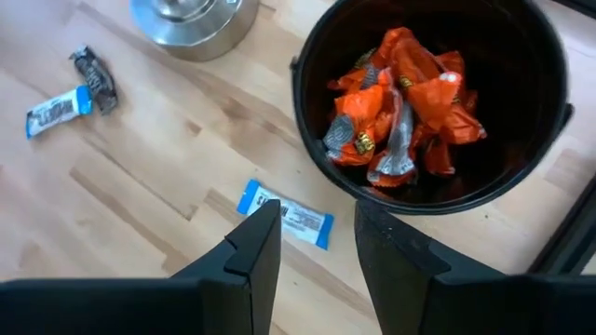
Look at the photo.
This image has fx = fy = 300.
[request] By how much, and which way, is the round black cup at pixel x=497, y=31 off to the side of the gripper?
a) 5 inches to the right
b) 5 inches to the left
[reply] a
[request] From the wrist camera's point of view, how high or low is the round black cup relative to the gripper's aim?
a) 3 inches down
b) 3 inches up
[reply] b
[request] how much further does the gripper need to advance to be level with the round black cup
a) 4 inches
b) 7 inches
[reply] a
